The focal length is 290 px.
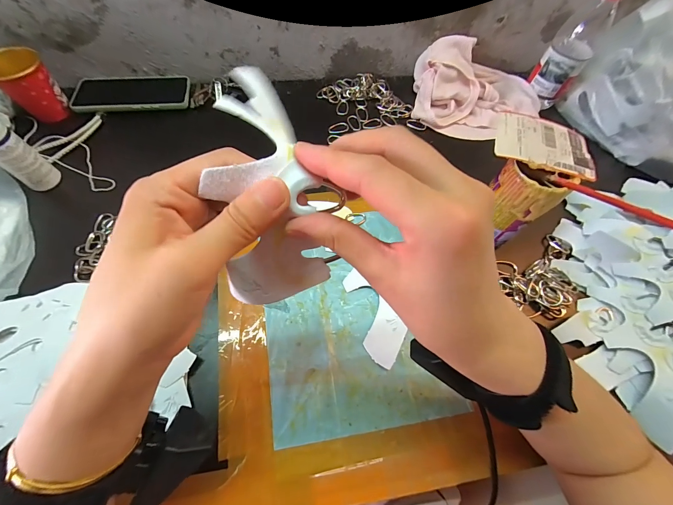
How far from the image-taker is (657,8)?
40.2 centimetres

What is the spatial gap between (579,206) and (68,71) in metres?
0.795

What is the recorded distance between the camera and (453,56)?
483mm

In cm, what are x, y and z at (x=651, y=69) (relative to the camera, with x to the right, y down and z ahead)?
(42.9, -24.9, 40.0)

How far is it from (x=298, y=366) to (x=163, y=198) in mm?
234

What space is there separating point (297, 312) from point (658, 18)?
62.2 centimetres

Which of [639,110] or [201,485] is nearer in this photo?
[201,485]

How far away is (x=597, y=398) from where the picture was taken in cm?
23.6

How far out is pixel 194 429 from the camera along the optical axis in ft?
0.660

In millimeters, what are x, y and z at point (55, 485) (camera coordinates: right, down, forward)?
(-139, 115, 145)

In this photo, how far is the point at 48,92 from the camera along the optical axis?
41.2 cm

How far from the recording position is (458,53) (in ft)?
1.579

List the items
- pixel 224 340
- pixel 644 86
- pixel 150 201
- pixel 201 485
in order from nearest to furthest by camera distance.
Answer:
pixel 150 201, pixel 201 485, pixel 224 340, pixel 644 86

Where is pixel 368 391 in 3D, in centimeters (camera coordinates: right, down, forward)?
(3.3, 14.4, 30.4)

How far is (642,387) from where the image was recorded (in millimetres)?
309

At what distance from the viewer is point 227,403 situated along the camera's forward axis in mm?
292

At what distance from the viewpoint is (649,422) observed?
295mm

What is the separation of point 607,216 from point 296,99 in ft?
1.593

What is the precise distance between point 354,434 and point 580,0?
70.6cm

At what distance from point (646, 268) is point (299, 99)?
1.741 ft

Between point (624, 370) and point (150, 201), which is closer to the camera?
point (150, 201)

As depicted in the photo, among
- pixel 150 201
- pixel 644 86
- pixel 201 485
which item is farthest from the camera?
pixel 644 86

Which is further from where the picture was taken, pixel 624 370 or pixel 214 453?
pixel 624 370
